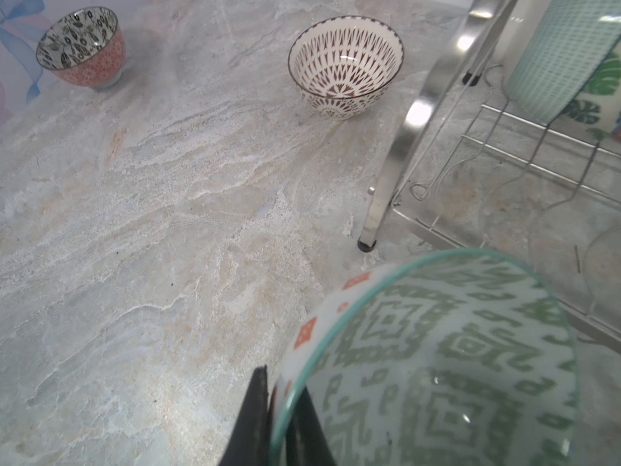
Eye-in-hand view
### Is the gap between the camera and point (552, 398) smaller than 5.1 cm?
no

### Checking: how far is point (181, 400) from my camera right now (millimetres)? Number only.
212

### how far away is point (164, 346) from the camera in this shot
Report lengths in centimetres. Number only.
22.8

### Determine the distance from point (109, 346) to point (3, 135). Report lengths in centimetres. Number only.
37.3

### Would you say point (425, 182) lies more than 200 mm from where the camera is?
yes

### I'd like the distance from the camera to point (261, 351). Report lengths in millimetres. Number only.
226

